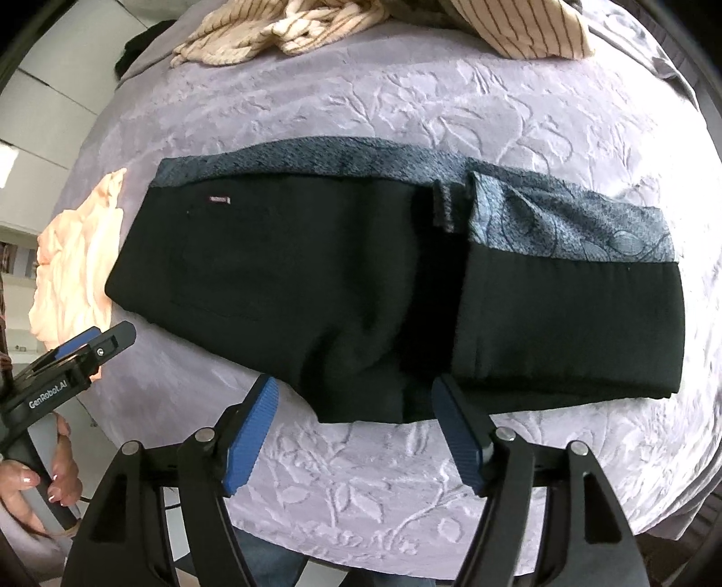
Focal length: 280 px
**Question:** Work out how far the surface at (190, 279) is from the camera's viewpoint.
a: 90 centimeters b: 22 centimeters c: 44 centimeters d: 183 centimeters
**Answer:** b

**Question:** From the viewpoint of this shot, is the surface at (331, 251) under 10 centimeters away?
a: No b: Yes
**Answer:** a

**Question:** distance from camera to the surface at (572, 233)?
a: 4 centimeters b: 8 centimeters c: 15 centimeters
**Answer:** c

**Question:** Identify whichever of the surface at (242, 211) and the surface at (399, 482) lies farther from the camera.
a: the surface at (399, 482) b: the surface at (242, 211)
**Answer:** b

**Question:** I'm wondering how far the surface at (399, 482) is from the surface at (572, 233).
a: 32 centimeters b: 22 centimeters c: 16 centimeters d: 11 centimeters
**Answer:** b

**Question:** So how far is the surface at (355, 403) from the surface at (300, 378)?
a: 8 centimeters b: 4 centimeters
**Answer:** b

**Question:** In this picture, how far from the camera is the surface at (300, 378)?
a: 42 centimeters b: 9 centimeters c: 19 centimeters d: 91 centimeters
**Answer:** c

